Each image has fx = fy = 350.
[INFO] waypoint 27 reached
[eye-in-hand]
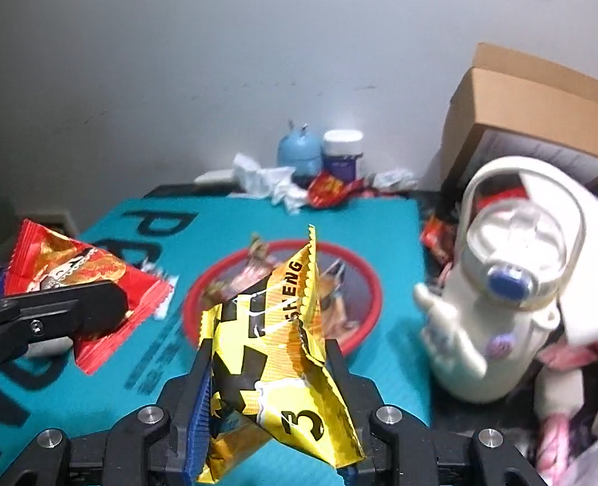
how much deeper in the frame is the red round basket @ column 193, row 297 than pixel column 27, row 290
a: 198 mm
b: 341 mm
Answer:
a
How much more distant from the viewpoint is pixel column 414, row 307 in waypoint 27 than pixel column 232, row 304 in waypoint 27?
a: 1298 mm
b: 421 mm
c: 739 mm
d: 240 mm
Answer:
d
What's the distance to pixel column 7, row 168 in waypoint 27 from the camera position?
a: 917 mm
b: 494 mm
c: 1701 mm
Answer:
a
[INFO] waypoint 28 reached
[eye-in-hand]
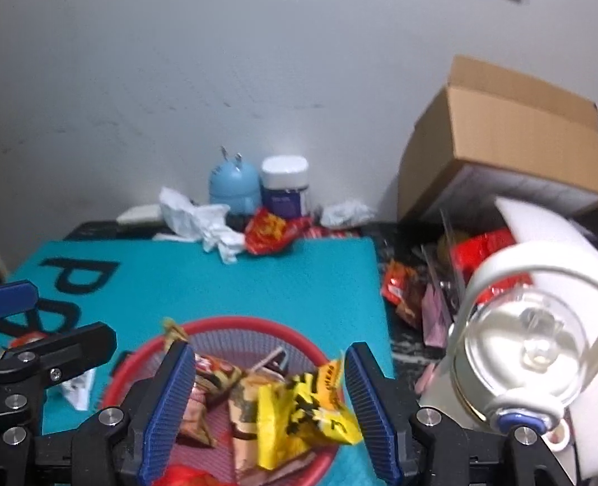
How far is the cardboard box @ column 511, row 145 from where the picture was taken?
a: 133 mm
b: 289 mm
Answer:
b
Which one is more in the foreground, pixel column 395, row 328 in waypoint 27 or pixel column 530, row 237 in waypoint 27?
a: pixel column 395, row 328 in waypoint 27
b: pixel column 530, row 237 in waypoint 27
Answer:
b
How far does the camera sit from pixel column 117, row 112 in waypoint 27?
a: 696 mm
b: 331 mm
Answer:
a
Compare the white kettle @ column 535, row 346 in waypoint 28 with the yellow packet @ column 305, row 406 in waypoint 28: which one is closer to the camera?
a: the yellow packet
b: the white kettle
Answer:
b
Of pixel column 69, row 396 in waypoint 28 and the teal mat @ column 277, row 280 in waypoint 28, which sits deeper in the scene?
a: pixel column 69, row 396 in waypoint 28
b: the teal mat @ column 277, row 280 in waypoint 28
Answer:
b
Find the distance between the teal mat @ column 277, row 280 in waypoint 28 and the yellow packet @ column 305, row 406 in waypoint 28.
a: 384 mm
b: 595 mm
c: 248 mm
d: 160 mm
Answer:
c
